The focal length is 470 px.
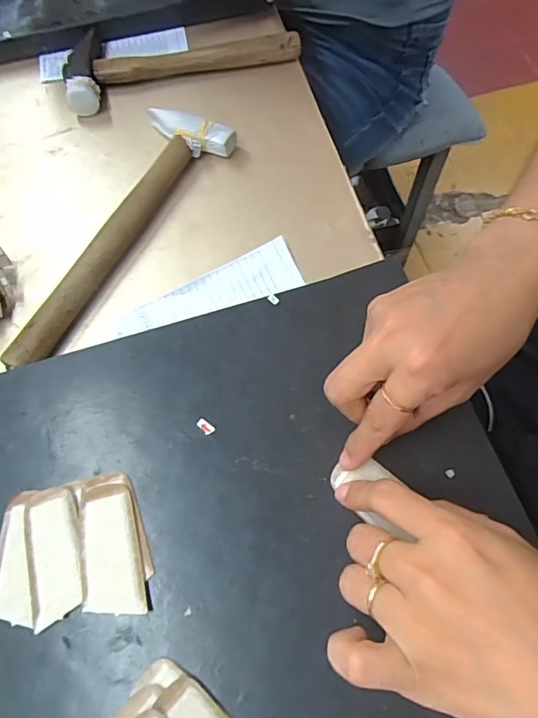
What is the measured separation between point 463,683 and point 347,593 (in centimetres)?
5.8

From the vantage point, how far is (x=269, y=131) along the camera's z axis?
415mm

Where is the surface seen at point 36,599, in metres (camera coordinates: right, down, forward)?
(-0.126, 0.130, 0.261)

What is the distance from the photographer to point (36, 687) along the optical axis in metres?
0.251

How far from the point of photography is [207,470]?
0.943ft

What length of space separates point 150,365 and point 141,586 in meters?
0.131

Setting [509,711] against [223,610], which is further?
[223,610]

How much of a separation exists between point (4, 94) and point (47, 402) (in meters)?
0.327

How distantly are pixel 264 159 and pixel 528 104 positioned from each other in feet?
4.505

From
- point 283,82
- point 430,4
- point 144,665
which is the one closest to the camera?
point 144,665

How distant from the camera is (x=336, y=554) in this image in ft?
0.873

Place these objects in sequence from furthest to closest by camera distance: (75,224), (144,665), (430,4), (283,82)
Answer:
(430,4)
(283,82)
(75,224)
(144,665)

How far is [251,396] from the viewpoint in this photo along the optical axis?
0.995ft

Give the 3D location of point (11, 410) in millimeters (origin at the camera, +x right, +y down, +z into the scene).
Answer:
(-165, 33, 305)

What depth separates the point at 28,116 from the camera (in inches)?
16.98

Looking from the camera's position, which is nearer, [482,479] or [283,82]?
[482,479]

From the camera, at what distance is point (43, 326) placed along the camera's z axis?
0.329 m

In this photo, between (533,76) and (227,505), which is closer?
(227,505)

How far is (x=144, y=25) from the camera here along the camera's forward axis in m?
0.456

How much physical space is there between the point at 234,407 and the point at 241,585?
101 millimetres

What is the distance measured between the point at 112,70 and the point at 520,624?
19.61 inches

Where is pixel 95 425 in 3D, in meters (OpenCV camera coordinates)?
(-0.109, 0.042, 0.300)

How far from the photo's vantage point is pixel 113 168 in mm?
409
